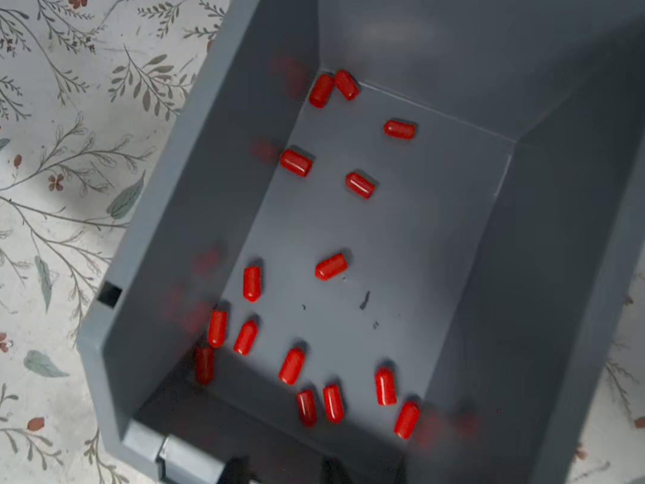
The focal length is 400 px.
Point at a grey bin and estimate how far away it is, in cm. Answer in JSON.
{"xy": [518, 32], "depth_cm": 17.7}
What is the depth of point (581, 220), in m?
0.143
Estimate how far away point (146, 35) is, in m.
0.278
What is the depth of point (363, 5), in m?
0.197
